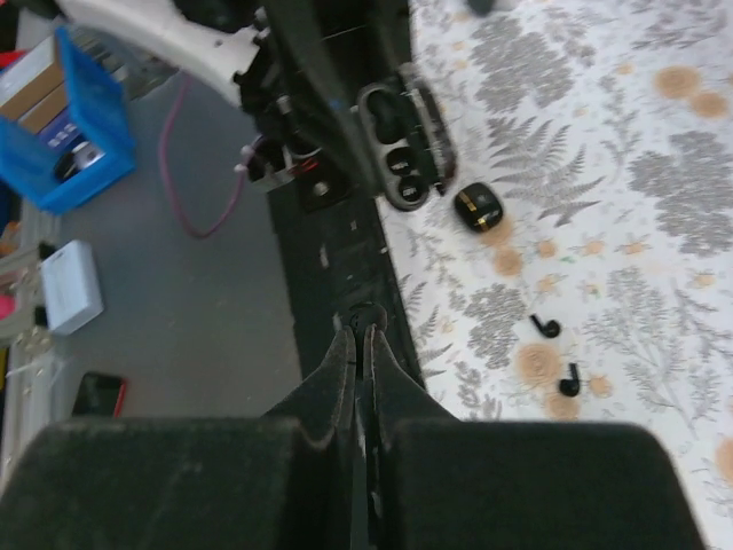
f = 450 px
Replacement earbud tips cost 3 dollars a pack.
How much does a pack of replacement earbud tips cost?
3 dollars
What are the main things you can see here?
Earbuds, a small case, patterned cloth, a blue bin, a phone, a robot arm and a gripper
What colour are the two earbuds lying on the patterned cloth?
Black
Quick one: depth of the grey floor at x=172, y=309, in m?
0.590m
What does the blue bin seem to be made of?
Plastic
